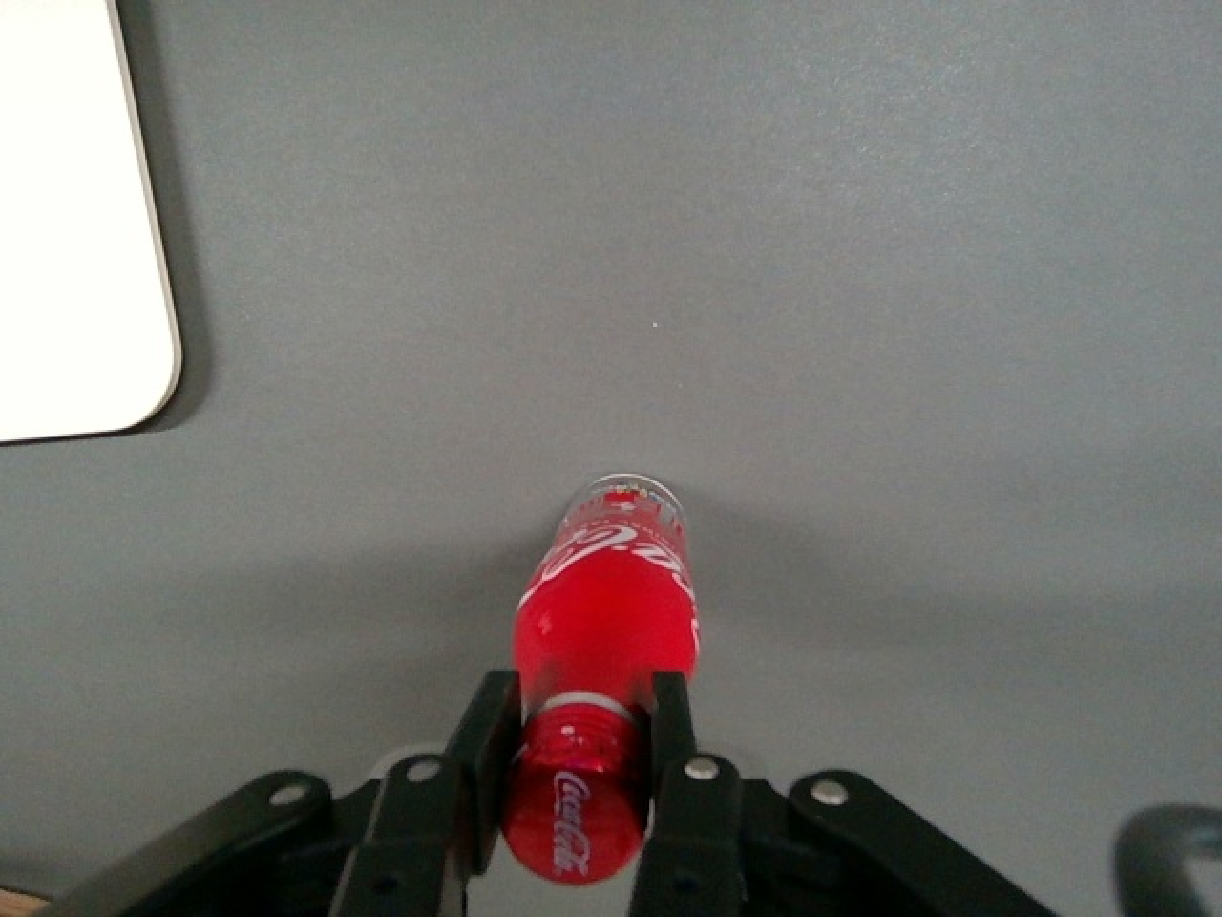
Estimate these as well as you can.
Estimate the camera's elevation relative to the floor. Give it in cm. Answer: 29.8
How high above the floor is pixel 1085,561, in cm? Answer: 0.0
